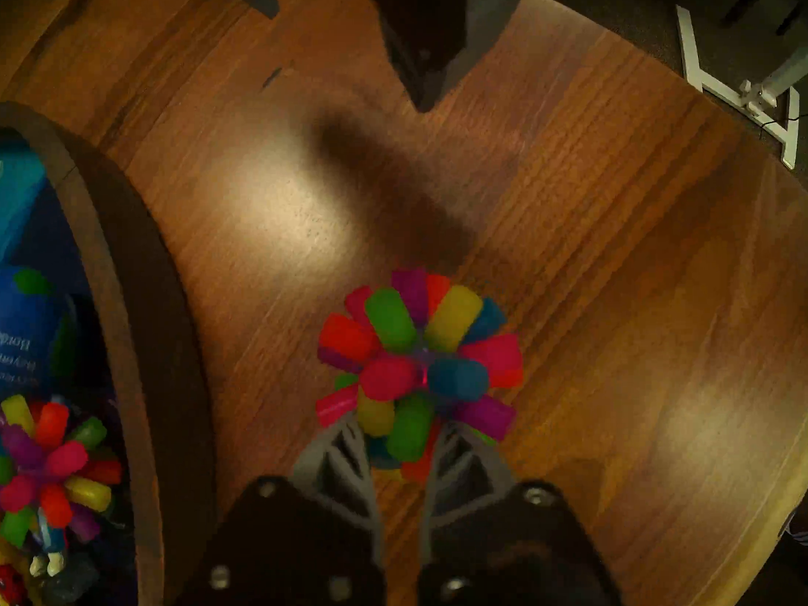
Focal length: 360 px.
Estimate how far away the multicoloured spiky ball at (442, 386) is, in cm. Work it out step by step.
Real span: about 6.6 cm
Edge pixels: (322, 329), (512, 420)
Span in pixels = sqrt((512 - 322)^2 + (420 - 329)^2) = 211 px
Distance = focal length * real span / span in pixels = 360 * 6.6 / 211 = 11.3 cm
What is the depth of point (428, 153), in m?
0.173
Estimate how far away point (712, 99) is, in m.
0.890
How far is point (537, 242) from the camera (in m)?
0.169
